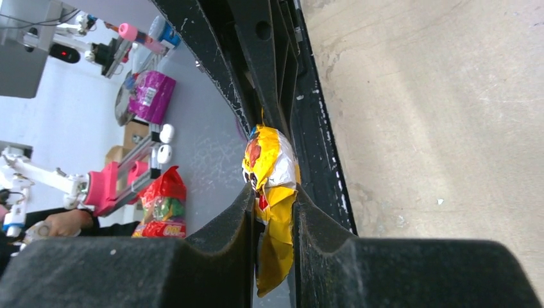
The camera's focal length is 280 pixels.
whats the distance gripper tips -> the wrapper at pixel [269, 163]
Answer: About 2.7 centimetres.
